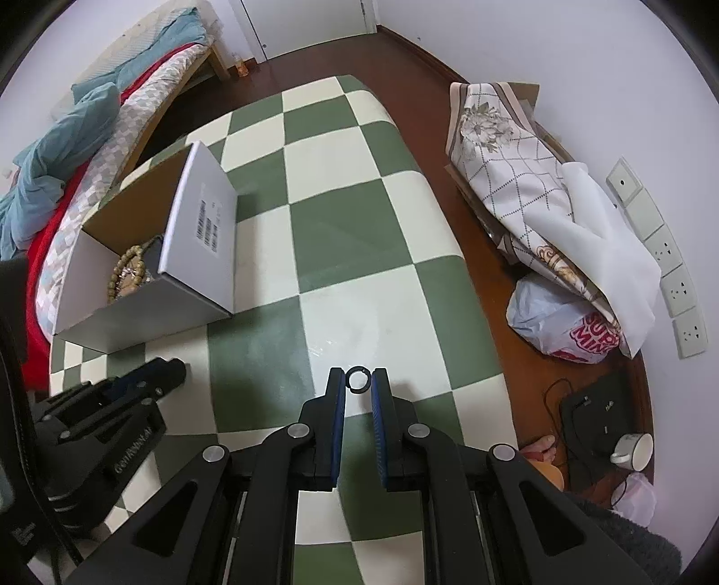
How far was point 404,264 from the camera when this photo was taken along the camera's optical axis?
0.176 m

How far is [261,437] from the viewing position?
15.4cm

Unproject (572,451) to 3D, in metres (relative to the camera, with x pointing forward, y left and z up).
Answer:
(0.434, -0.502, -0.338)

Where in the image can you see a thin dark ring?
(358, 390)

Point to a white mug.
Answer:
(633, 450)

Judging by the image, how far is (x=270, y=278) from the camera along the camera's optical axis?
0.189 m

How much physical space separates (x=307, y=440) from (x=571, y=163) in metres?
0.646

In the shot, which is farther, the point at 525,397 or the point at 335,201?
the point at 525,397

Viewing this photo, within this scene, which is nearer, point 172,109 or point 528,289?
point 528,289

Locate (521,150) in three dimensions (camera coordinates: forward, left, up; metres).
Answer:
(0.482, -0.376, 0.356)

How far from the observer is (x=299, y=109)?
0.264m

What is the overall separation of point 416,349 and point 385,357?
0.72 inches

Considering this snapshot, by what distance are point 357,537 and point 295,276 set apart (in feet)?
0.578

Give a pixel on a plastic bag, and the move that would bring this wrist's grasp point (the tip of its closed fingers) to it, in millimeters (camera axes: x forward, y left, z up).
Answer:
(552, 315), offset (328, -392, 18)

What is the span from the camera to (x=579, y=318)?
15.87 inches

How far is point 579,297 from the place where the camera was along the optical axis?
0.404 m

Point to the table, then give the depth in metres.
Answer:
(359,216), 0.194 metres

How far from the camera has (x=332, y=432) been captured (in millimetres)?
77

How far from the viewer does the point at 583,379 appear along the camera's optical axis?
0.500 m

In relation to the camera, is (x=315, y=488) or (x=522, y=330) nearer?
(x=315, y=488)

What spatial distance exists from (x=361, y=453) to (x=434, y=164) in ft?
2.866
